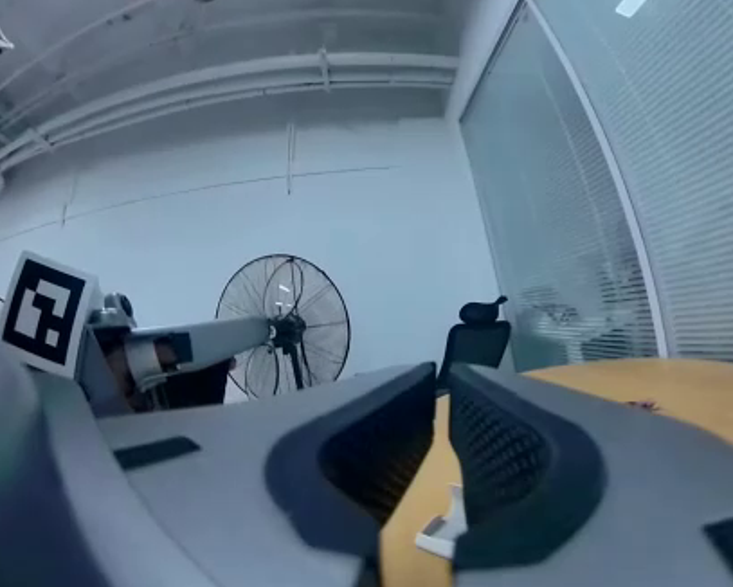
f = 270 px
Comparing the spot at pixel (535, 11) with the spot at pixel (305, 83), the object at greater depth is the spot at pixel (305, 83).
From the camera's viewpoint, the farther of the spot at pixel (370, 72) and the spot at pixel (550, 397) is the spot at pixel (370, 72).
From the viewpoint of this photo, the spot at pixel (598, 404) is 0.06 metres away.
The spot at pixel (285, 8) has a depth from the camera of 1.54 metres.
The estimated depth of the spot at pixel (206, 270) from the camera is 1.98 metres.
